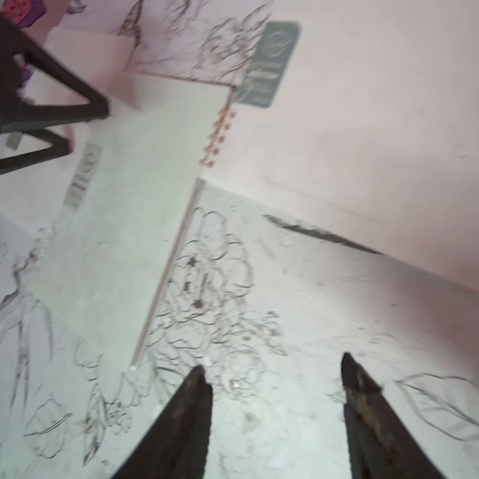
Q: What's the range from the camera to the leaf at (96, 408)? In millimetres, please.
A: ~228 millimetres
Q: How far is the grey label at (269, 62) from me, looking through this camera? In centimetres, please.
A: ~22.5 centimetres
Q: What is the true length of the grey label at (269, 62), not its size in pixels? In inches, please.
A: ~2.6 inches
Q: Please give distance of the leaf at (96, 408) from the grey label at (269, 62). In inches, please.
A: ~11.1 inches
